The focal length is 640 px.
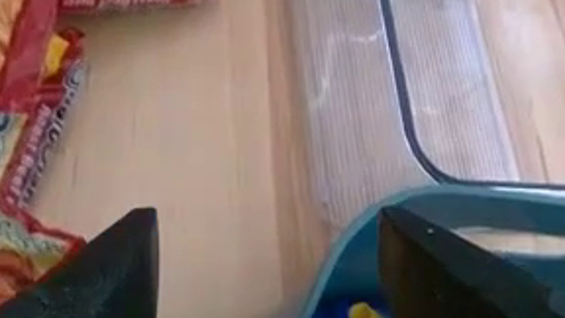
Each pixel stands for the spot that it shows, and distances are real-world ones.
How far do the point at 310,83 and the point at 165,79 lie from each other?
3.01 inches

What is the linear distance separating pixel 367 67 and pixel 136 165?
0.12 m

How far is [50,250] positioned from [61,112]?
0.10 metres

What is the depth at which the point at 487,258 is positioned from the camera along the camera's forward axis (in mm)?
88

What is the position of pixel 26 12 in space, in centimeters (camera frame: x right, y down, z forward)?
(-9.3, -5.3, 21.8)

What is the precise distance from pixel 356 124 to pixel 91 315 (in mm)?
213

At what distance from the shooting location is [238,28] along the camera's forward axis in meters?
0.34

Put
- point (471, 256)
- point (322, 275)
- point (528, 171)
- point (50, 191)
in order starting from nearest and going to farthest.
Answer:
1. point (471, 256)
2. point (322, 275)
3. point (50, 191)
4. point (528, 171)

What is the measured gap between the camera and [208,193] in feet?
0.99

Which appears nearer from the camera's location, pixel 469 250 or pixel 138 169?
pixel 469 250

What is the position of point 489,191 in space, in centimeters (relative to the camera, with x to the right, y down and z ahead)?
(6.2, 0.9, 20.2)

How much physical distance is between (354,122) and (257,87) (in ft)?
0.24

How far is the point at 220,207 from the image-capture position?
30.0 centimetres

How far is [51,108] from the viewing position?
0.25 m

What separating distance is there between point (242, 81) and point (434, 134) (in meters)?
0.11

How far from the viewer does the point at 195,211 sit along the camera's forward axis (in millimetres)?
295

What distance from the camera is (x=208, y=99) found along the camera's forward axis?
1.042ft

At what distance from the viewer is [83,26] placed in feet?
1.00

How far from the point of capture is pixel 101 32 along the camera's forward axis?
0.31 metres

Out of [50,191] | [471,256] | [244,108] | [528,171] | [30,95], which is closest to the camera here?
[471,256]

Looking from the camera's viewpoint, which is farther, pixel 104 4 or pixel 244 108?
pixel 244 108

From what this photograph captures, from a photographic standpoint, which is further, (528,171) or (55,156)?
(528,171)

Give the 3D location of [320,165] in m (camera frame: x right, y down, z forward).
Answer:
(0.018, 0.003, 0.322)
